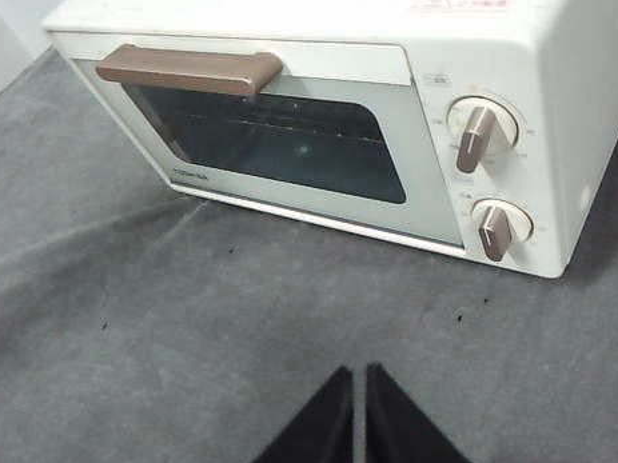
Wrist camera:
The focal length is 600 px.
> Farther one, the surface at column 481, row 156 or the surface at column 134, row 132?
the surface at column 134, row 132
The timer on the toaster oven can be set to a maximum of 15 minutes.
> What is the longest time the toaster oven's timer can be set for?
The timer can be set for up to 15 minutes.
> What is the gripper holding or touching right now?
Nothing; it looks empty.
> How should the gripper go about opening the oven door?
Grip the brown handle at the top of the door and pull it outward and down gently, without pushing the oven backward.
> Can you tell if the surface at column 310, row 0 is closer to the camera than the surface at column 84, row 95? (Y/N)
Y
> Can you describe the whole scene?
A white toaster oven with a brown handle, a dark glass window and two brown-and-white knobs sits on a dark grey surface. A few small dark specks are scattered on the surface in front of it. The dark tips of the gripper show at the bottom edge of the photo.
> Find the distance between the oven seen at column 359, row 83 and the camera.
~31.6 centimeters
